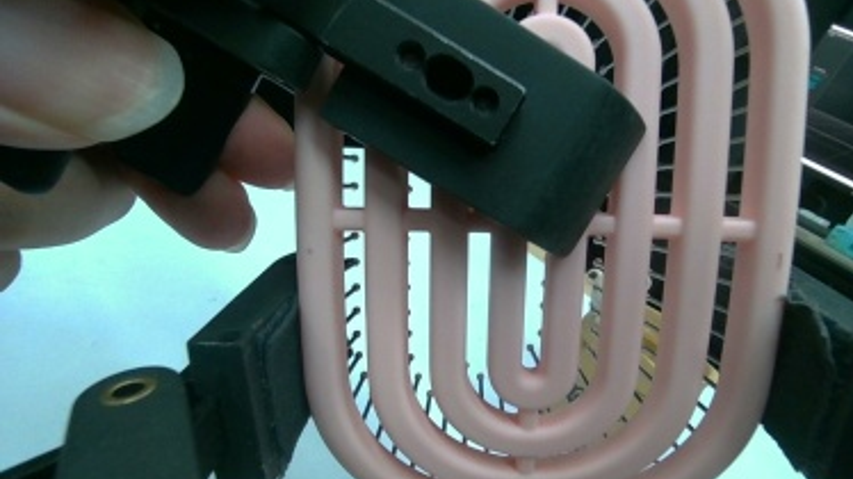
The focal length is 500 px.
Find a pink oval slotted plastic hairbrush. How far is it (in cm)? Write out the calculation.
Position in the image: (512, 468)
Opposite edges: (299, 262), (790, 262)
Size in the image = 790 - 299 = 491 px
True size: about 7.5 cm
Distance = focal length * true size / size in the image = 500 * 7.5 / 491 = 7.6 cm
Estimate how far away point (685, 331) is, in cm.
7.7
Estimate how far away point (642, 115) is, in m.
0.081
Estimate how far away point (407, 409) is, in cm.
8.2
